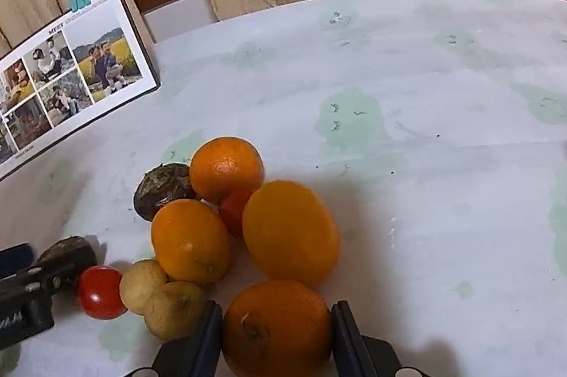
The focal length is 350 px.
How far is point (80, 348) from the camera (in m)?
0.160
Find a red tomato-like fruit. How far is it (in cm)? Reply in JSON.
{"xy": [100, 283], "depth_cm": 15.7}
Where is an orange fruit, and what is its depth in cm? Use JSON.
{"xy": [275, 325], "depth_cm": 10.5}
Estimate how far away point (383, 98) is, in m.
0.227
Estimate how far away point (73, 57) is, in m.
0.339
